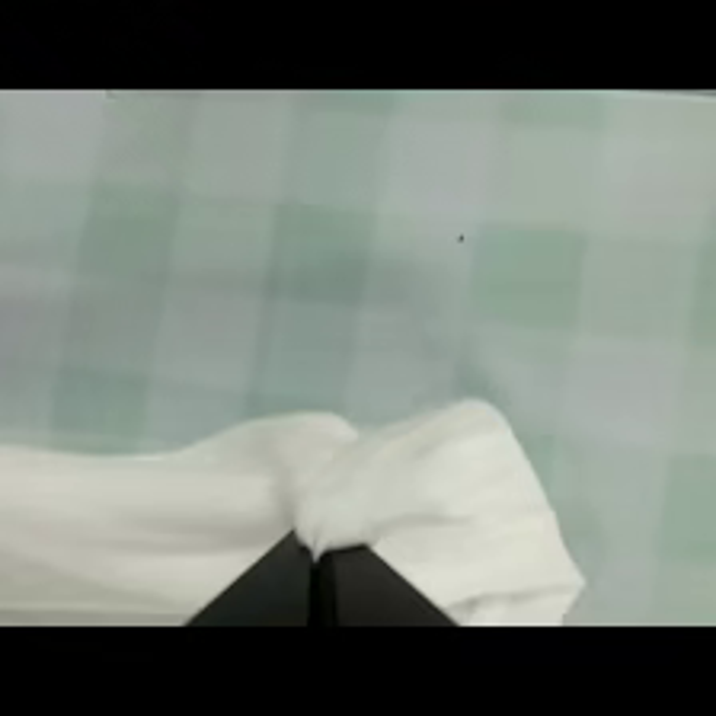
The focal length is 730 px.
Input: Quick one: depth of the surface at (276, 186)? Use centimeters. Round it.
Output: approx. 29 cm
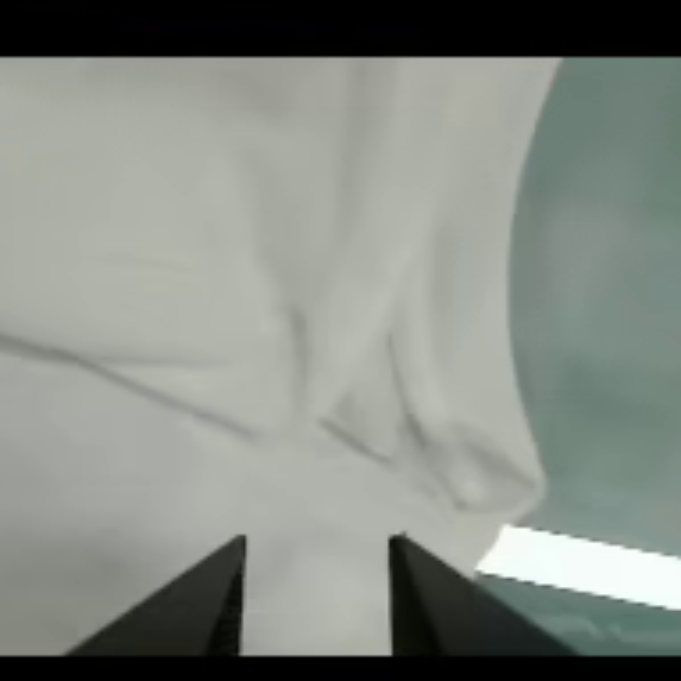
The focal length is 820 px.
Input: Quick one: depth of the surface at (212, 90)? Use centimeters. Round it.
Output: approx. 19 cm
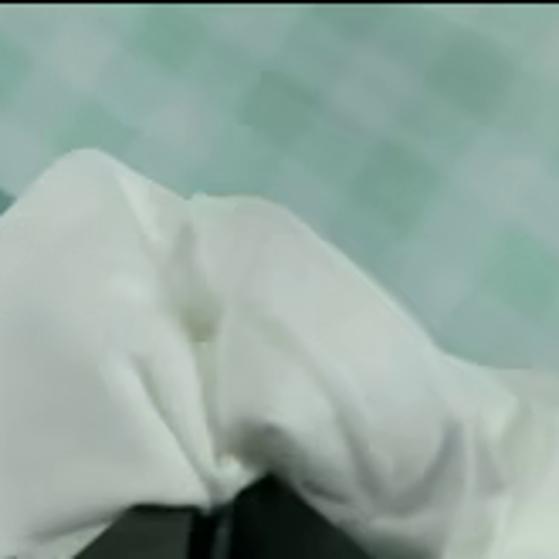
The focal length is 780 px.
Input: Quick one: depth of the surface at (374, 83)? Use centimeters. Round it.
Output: approx. 46 cm
